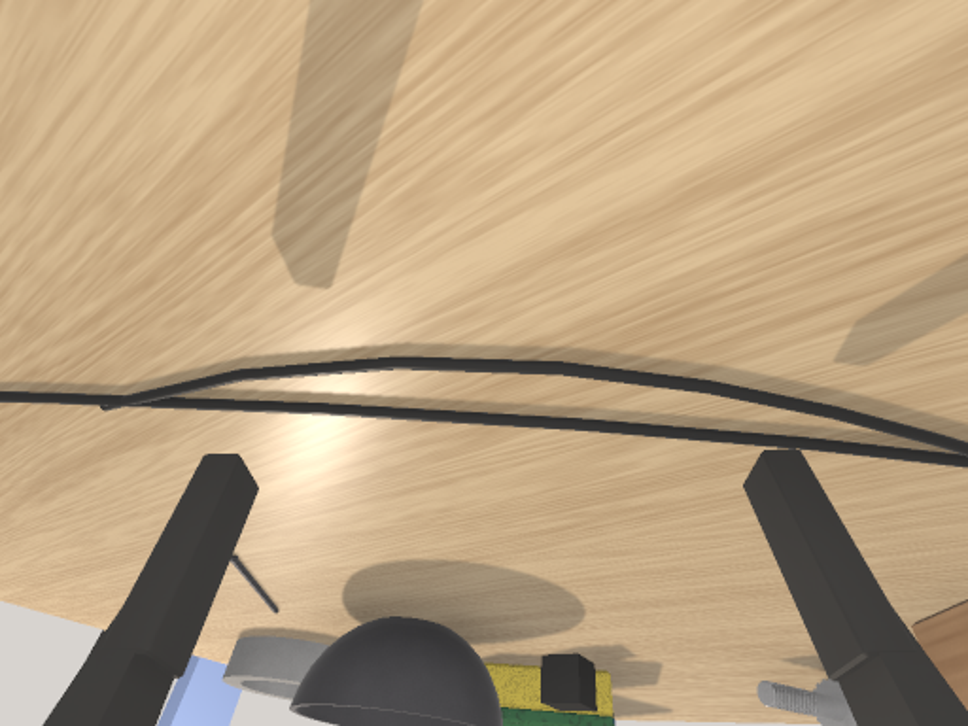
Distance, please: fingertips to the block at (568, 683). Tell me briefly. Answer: Something like 249mm.
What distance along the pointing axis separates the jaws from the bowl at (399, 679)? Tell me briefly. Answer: Approx. 6mm.
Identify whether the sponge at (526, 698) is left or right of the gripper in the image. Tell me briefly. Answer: Going by the photo, right.
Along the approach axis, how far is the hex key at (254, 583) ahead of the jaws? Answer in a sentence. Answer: I'd say 44mm.
